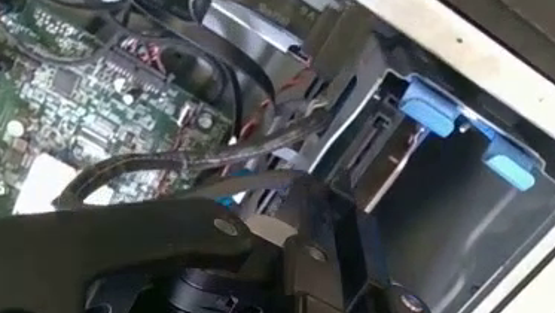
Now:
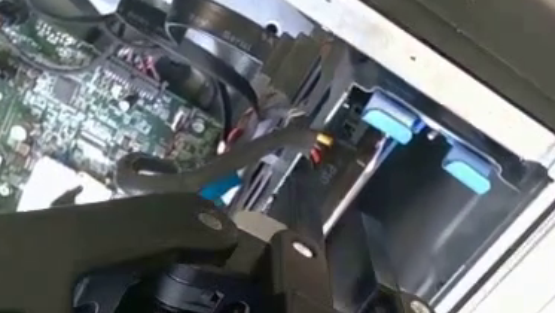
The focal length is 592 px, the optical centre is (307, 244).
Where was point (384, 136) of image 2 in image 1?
[420, 129]
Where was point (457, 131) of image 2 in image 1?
[500, 123]
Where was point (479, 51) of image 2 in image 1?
[532, 33]
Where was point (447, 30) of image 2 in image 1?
[497, 9]
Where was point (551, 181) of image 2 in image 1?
out of view
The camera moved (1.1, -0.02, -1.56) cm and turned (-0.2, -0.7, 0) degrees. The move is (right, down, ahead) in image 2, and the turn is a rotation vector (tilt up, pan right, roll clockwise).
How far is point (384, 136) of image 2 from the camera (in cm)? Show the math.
In image 1: (420, 129)
Lens distortion: small
Corrected for the turn = (420, 129) rotated by (0.2, 0.7, 0) degrees = (428, 127)
Disparity in x = 428 - 384 = 44 px
Pixels from centre = 428 - 307 = 121 px
Depth = (focal length · move right - pixels from centre · move ahead) / disparity = (592 · 1.1 - 121 · (-1.56)) / 44 = (651.2 - (-188.76)) / 44 = 839.96 / 44 = 19.1 cm
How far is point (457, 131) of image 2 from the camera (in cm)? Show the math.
In image 1: (500, 123)
Lens distortion: small
Corrected for the turn = (500, 123) rotated by (0.2, 0.7, 0) degrees = (508, 120)
Disparity in x = 508 - 457 = 51 px
Pixels from centre = 508 - 307 = 201 px
Depth = (focal length · move right - pixels from centre · move ahead) / disparity = (592 · 1.1 - 201 · (-1.56)) / 51 = (651.2 - (-313.56)) / 51 = 964.76 / 51 = 18.9 cm
